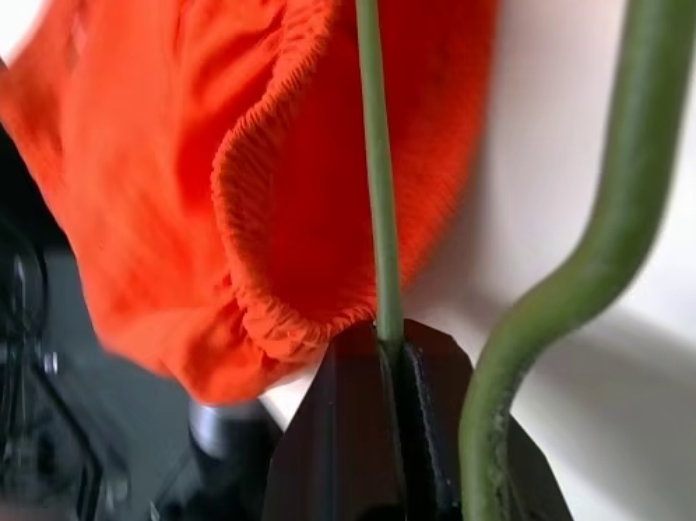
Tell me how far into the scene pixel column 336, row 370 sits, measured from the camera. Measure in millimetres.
71
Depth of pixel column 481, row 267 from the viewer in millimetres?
121
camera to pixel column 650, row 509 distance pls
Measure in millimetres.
101
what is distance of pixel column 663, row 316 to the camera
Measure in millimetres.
101
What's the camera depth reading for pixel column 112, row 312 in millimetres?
180
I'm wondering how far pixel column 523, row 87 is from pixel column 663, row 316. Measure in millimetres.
54
